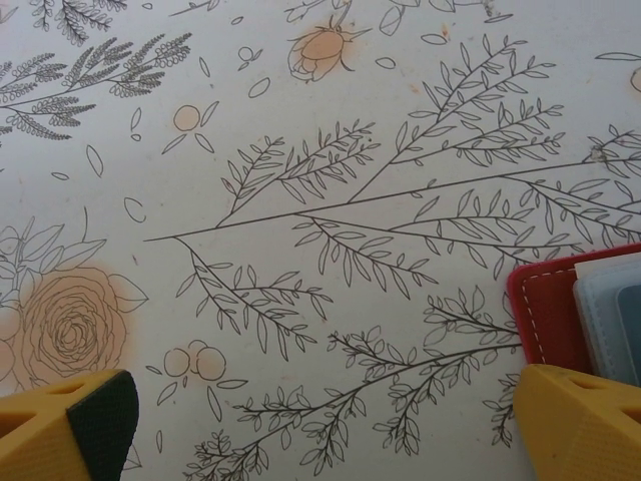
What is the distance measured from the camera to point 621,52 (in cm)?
10.6

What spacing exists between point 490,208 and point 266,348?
72mm

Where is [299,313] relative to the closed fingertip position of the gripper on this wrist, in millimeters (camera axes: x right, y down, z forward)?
(-6, -15, 16)

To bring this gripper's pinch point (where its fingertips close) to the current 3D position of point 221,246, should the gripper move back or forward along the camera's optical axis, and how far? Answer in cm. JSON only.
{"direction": "forward", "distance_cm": 2.4}

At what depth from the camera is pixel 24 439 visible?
0.203 ft

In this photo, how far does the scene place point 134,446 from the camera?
112 millimetres

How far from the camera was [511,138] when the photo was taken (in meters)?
0.108

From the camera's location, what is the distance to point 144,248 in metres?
0.123

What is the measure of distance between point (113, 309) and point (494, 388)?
0.110 metres

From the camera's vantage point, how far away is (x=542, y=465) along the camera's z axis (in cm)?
8.4

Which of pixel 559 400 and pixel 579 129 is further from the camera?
pixel 579 129

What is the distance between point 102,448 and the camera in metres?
0.081

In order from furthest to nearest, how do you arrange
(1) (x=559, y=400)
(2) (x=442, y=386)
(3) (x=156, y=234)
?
1. (3) (x=156, y=234)
2. (2) (x=442, y=386)
3. (1) (x=559, y=400)

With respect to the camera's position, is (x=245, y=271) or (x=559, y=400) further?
(x=245, y=271)

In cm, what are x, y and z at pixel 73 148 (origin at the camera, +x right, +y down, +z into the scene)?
(-8.4, -3.2, 13.5)

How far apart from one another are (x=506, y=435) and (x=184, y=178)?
0.375 ft

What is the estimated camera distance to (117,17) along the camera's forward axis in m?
0.142

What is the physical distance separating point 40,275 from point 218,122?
77 mm

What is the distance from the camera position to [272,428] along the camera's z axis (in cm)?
10.6

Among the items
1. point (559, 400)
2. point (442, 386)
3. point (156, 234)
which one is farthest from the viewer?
point (156, 234)

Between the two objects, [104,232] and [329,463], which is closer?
[329,463]

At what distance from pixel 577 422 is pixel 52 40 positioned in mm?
196

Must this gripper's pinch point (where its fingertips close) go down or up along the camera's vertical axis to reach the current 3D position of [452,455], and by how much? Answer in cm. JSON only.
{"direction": "down", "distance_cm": 1.8}

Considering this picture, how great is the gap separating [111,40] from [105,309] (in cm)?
9.5

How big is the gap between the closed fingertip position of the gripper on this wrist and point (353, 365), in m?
0.014

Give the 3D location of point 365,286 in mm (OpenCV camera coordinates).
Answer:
(13, 12, 108)

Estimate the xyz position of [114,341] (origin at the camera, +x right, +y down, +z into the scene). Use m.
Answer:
(-0.061, 0.030, 0.119)
